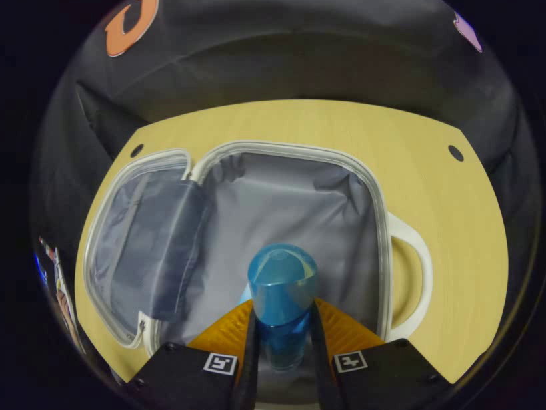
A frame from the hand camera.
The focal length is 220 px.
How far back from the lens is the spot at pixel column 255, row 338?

It's 3.6 inches away.

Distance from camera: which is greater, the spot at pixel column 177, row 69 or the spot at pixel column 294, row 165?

The spot at pixel column 177, row 69, by depth.

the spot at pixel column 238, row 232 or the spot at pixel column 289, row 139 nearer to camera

Looks like the spot at pixel column 238, row 232.

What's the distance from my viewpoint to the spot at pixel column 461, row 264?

I'd estimate 8.8 inches.

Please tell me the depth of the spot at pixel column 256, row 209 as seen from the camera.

I'd estimate 11.7 inches.

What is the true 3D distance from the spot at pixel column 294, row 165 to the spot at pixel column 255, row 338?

Just about 9.0 inches.

